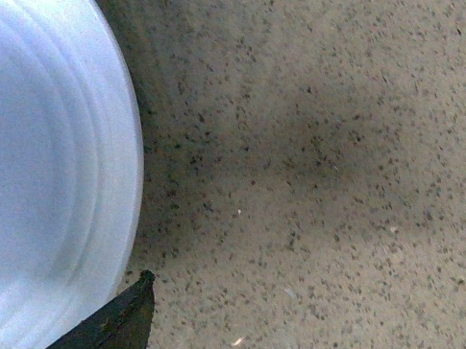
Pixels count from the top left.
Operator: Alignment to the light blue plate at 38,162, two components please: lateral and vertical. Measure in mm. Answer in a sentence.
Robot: The in-plane displacement between the gripper axis and the light blue plate at 38,162 amounts to 100 millimeters to the left and 11 millimeters up.
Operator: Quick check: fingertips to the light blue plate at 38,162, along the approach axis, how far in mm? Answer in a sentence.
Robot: Looking down the gripper's axis, the fingertips are behind the light blue plate at 38,162 by 58 millimeters.
